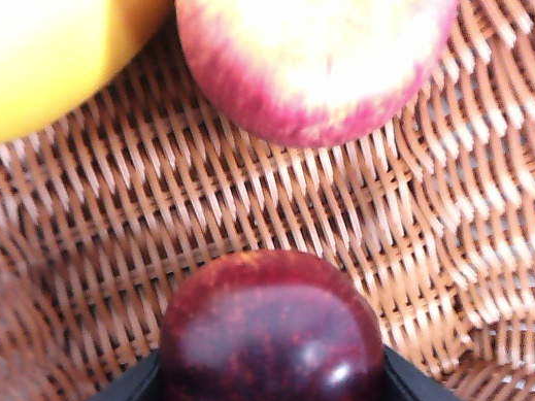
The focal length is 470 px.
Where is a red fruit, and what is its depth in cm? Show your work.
Position in the image: (307, 72)
Opposite edges: (192, 73), (429, 73)
Apparent size = 429 - 192 = 237 px
True size: about 5.7 cm
Depth = focal length * true size / apparent size = 470 * 5.7 / 237 = 11.3 cm
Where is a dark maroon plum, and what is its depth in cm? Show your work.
Position in the image: (272, 353)
Opposite edges: (162, 372), (381, 372)
Apparent size = 381 - 162 = 219 px
True size: about 4.9 cm
Depth = focal length * true size / apparent size = 470 * 4.9 / 219 = 10.5 cm
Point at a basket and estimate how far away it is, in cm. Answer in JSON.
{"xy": [456, 213], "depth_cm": 15.9}
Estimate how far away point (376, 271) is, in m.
0.170
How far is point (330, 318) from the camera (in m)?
0.102
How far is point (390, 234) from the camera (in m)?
0.170
